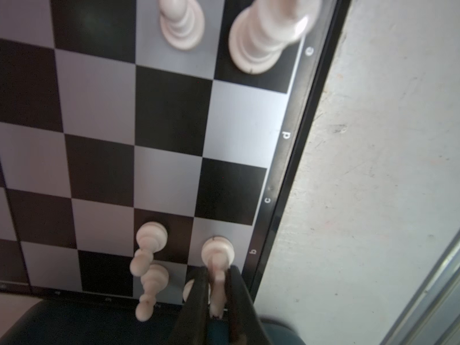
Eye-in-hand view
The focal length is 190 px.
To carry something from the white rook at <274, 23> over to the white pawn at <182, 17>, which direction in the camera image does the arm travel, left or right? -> left
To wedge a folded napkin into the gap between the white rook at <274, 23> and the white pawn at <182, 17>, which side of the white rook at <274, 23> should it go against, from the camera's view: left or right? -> left
